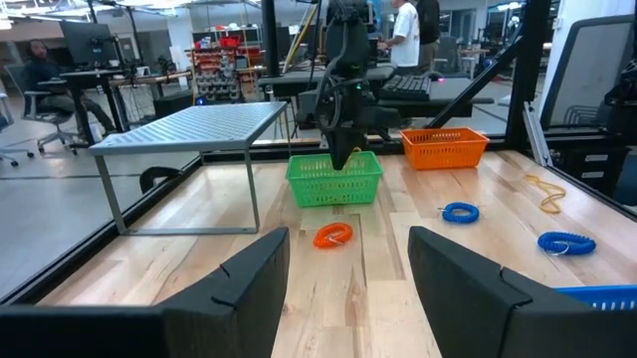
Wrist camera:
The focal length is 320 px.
the surface at x=511, y=191 to the surface at x=210, y=92 dist (m): 4.10
the surface at x=14, y=245 to the surface at x=144, y=23 dist (m): 2.77
the surface at x=115, y=97 to the surface at x=284, y=265 dist (m): 4.36
distance from camera to the surface at x=82, y=186 (m): 2.97
more distant: the surface at x=284, y=265 or the surface at x=14, y=245: surface at x=14, y=245
depth difference (the surface at x=144, y=23 farther than the surface at x=511, y=191) (m): 3.18
